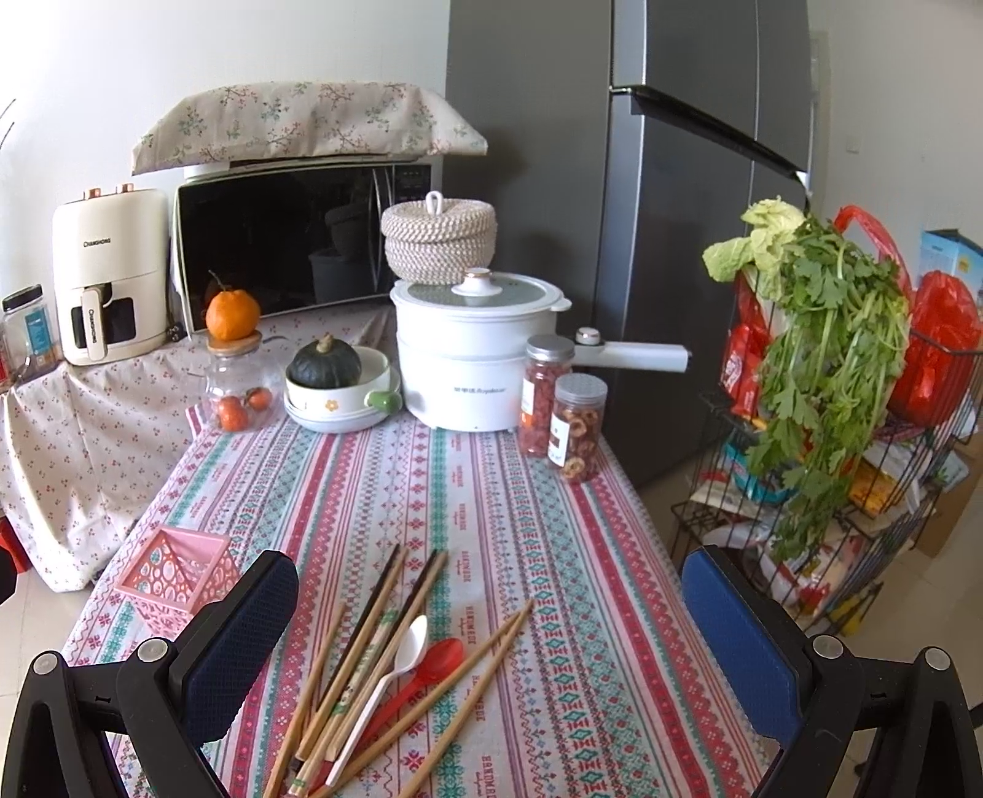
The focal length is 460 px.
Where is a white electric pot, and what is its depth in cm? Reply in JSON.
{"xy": [462, 336], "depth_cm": 53.9}
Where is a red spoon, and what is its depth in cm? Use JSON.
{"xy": [445, 655], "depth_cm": 31.6}
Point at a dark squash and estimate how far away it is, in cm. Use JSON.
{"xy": [325, 364], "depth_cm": 58.1}
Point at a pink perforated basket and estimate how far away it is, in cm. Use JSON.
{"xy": [182, 569], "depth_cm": 30.2}
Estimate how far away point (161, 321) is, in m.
0.64
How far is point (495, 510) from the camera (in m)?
0.49
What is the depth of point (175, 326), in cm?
67.5
